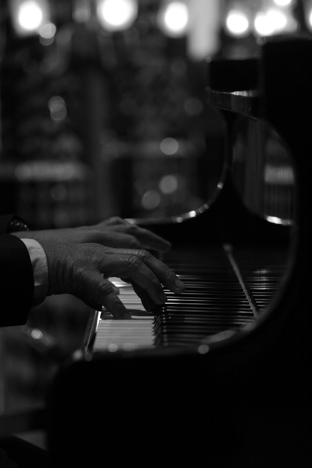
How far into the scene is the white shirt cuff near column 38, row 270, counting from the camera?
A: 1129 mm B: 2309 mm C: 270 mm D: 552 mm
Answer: A
